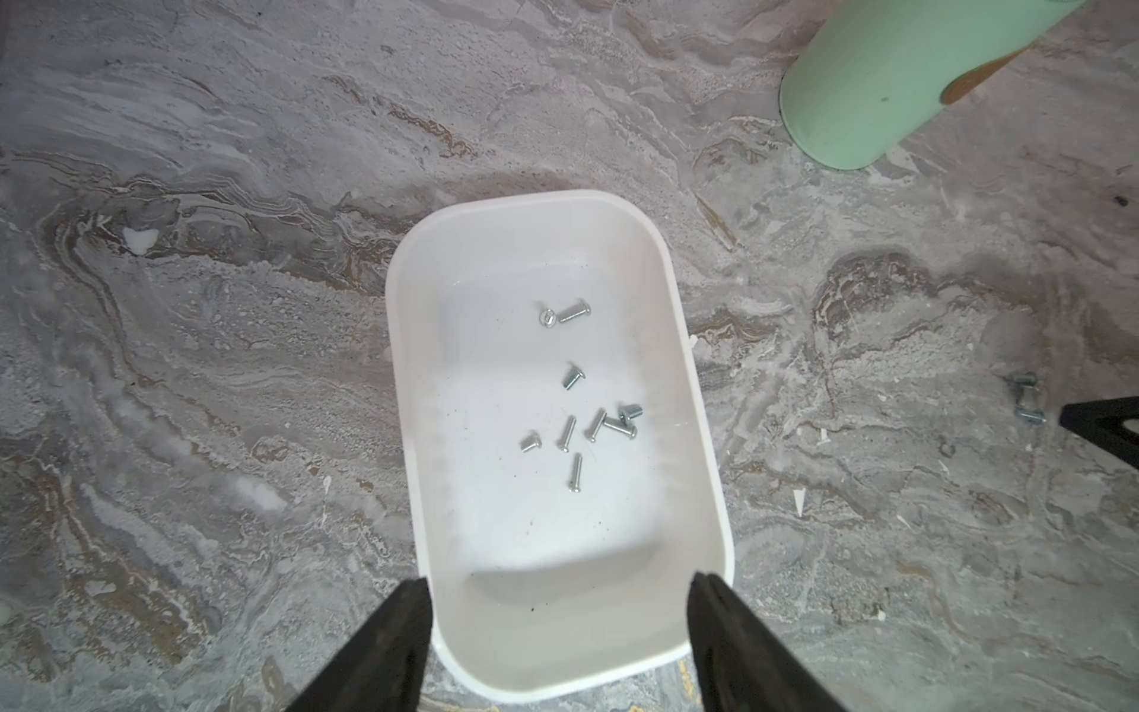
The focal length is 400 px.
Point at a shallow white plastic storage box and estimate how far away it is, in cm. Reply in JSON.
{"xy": [559, 572], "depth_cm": 25.8}
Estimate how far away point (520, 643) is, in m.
0.228
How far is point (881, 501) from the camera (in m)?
0.292
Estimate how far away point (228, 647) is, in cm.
23.4
